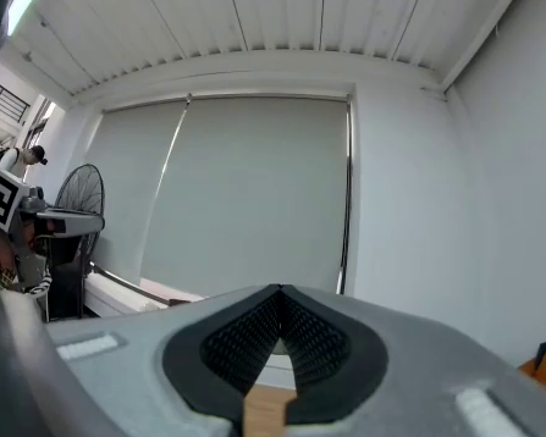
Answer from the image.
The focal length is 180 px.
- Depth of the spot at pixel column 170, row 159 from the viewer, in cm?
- Maybe 162.4 cm.
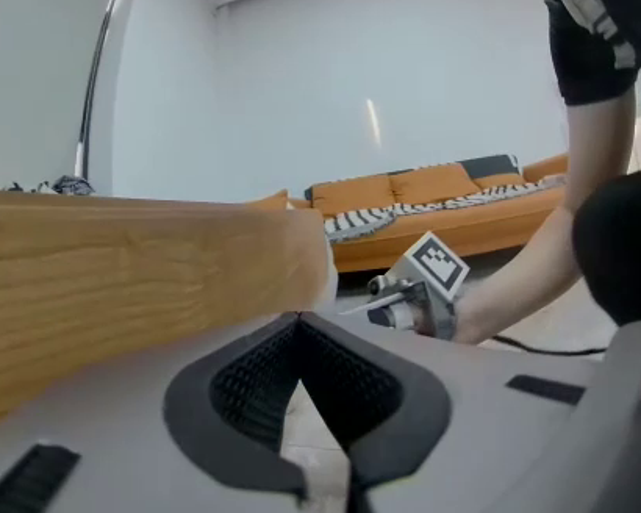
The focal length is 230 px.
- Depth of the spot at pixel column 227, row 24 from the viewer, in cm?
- Maybe 143.8 cm.
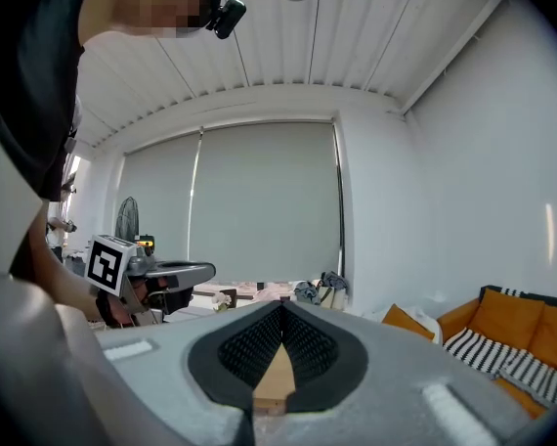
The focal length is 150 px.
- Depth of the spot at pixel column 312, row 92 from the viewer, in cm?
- Maybe 137.5 cm.
